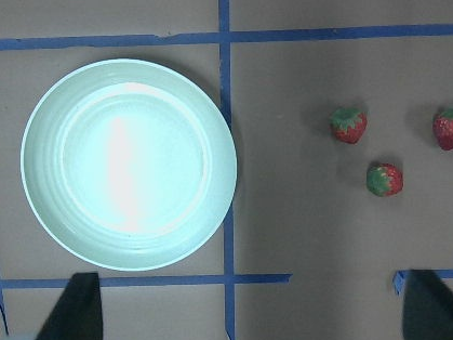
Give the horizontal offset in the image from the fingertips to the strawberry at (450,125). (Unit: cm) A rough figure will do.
19 cm right

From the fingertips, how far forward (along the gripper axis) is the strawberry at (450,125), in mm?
approximately 298 mm

